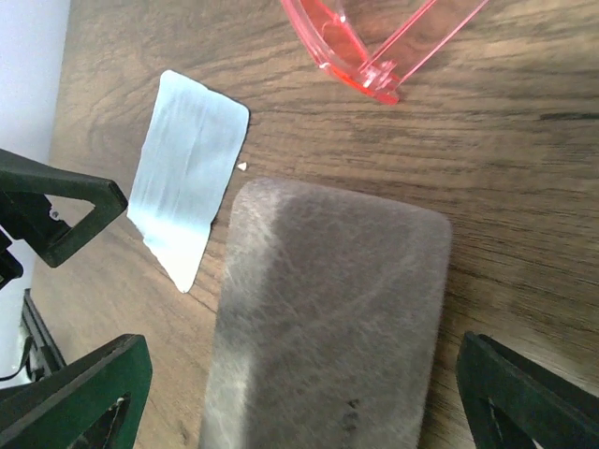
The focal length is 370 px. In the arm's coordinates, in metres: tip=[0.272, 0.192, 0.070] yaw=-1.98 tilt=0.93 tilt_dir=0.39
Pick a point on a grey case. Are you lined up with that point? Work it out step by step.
Grey case: pixel (333, 284)
Spot straight below the gripper: (303, 356)
Gap right in the picture ≈ 0.014 m
Gap up in the picture ≈ 0.019 m
Picture right, in the arm's axes = (cos(yaw), sin(yaw)) = (cos(-1.98), sin(-1.98)) = (-0.398, -0.917)
Picture up, in the arm's axes = (-sin(yaw), cos(yaw)) = (0.917, -0.398)
Move = gap right · picture right + gap up · picture up = 0.014 · (-0.398, -0.917) + 0.019 · (0.917, -0.398) = (0.012, -0.020) m
Goal = tip + move = (0.272, 0.192) + (0.012, -0.020) = (0.284, 0.172) m
Length of the move = √(0.012² + (-0.020)²) = 0.023 m
Lined up (within 0.02 m)? 0.023 ≥ 0.02, so no
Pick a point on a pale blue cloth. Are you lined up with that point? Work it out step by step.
Pale blue cloth: pixel (198, 126)
Spot straight below the gripper: (303, 356)
Gap right in the picture ≈ -0.155 m
Gap up in the picture ≈ 0.128 m
Picture right, in the arm's axes = (cos(yaw), sin(yaw)) = (cos(-1.98), sin(-1.98)) = (-0.398, -0.917)
Picture up, in the arm's axes = (-sin(yaw), cos(yaw)) = (0.917, -0.398)
Move = gap right · picture right + gap up · picture up = -0.155 · (-0.398, -0.917) + 0.128 · (0.917, -0.398) = (0.179, 0.091) m
Goal = tip + move = (0.272, 0.192) + (0.179, 0.091) = (0.451, 0.283) m
Length of the move = √(0.179² + 0.091²) = 0.201 m
Lined up (within 0.02 m)? 0.201 ≥ 0.02, so no
